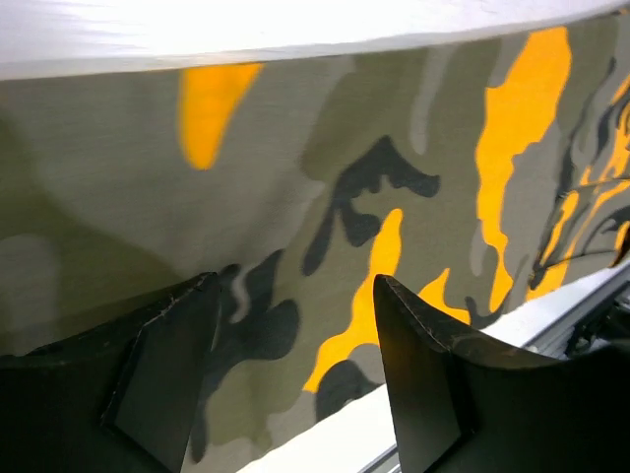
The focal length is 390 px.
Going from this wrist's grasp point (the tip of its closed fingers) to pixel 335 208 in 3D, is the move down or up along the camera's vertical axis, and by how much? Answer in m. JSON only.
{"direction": "up", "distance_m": 0.030}

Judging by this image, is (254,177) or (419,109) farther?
(419,109)

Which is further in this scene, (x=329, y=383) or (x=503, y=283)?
(x=503, y=283)

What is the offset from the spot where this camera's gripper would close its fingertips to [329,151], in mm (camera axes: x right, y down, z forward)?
(14, -52, 2)

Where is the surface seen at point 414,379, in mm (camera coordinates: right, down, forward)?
(26, 33, 92)

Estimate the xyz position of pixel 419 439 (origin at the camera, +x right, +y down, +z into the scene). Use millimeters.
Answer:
(26, 46, 88)

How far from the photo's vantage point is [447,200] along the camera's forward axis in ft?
0.689

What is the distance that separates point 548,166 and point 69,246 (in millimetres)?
285

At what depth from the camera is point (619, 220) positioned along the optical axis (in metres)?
0.392

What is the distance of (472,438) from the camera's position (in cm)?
6.4

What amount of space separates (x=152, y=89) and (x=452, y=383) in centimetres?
10.6

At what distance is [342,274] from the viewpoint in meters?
0.184

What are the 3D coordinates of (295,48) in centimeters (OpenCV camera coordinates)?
(-0.4, -6.5, 13.1)

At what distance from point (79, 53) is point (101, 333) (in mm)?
71

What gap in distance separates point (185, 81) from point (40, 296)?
7.6 centimetres

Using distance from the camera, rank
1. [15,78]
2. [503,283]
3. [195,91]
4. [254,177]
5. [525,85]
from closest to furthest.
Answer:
[15,78] → [195,91] → [254,177] → [525,85] → [503,283]

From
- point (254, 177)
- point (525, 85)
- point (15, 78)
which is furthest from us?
point (525, 85)

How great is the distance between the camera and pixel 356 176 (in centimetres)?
16.5

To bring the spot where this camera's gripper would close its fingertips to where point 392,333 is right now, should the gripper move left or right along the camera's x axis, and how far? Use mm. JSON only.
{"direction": "right", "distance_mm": 31}

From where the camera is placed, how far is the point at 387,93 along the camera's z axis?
0.514 ft

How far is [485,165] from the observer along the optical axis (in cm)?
21.9

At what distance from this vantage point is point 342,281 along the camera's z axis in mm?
186

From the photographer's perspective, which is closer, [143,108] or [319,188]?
[143,108]

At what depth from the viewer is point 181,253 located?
13.4 cm

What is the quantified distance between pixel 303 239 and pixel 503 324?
0.272 metres

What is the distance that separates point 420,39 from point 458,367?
0.144 metres

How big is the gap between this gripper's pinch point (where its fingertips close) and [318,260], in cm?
2.6
